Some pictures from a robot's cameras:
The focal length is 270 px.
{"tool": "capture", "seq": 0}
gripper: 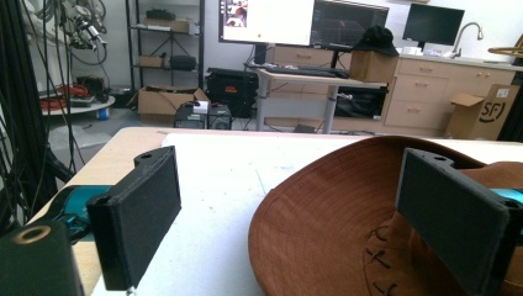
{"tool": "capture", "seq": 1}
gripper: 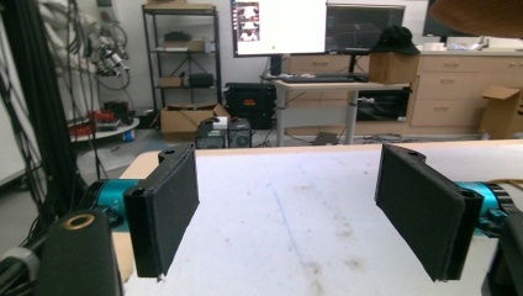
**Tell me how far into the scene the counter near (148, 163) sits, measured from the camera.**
around 46.0 centimeters

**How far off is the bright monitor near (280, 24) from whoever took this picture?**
around 168.3 centimeters

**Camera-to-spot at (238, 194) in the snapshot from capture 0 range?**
around 29.9 centimeters

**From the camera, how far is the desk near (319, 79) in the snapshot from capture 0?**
around 156.1 centimeters

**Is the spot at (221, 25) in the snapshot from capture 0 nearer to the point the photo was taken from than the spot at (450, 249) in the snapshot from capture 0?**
no

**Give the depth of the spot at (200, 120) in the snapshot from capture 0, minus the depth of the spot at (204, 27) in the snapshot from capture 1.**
-148.3 centimeters

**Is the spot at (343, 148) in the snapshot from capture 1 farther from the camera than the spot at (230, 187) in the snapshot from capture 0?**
yes

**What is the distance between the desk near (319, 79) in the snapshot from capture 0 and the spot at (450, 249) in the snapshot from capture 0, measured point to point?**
around 157.6 centimeters

